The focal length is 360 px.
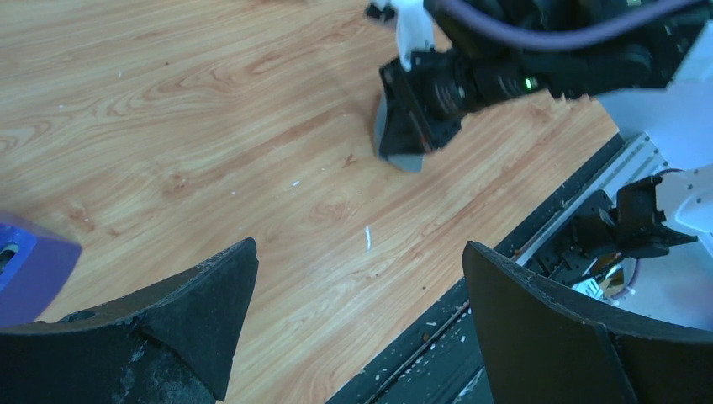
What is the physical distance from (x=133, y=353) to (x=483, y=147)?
533mm

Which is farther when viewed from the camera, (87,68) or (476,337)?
(476,337)

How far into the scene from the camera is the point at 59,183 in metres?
0.340

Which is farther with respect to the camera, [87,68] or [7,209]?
[87,68]

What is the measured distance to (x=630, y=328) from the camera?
0.221ft

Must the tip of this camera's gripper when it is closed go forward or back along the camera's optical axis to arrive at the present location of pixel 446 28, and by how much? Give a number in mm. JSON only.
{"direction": "forward", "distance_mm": 124}

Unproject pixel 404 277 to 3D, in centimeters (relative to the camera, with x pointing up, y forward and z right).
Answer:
(-8.6, 43.8, 4.9)

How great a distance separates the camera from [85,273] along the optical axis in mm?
328

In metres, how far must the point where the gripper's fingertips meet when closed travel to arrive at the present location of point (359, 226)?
0.286

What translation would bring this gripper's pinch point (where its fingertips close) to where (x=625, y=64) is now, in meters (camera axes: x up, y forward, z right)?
(0.109, 0.085, 0.172)

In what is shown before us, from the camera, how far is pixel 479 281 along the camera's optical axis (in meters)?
0.129

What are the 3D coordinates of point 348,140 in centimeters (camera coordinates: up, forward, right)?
(8.3, 46.2, -1.9)

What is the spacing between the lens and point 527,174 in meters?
0.556

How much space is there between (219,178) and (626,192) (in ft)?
1.643

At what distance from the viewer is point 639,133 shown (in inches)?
27.46

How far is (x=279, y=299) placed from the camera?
0.382 meters

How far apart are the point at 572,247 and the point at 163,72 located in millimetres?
589

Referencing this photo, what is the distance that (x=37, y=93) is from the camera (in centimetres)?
35.4

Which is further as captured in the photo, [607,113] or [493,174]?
[607,113]

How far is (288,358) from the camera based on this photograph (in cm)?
36.9

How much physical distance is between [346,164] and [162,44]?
0.824ft

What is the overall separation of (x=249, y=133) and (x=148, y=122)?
0.339 feet

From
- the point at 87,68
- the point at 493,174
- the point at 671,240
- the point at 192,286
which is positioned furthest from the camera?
the point at 493,174

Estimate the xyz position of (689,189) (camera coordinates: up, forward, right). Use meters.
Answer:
(0.017, 0.392, 0.356)

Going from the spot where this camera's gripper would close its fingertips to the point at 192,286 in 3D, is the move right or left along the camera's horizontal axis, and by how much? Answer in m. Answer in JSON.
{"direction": "left", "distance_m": 0.043}

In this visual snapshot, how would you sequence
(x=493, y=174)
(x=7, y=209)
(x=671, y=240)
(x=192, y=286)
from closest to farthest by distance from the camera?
(x=192, y=286) < (x=7, y=209) < (x=671, y=240) < (x=493, y=174)

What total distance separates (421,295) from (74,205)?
0.374 metres
